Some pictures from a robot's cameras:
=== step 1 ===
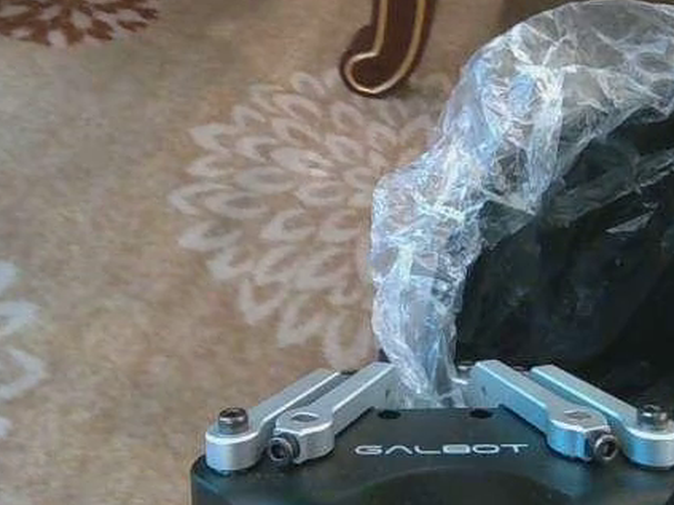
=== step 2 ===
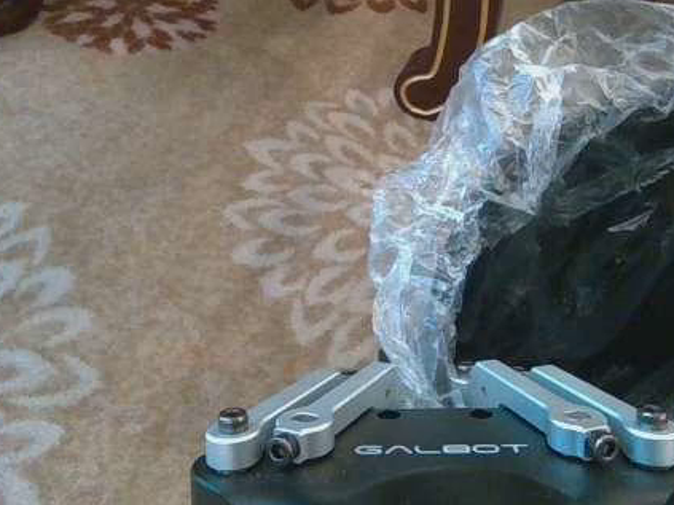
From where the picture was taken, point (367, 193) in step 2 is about 68.0 cm away.
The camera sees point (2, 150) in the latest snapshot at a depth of 65.1 cm.
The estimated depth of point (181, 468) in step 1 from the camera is 47.6 cm.
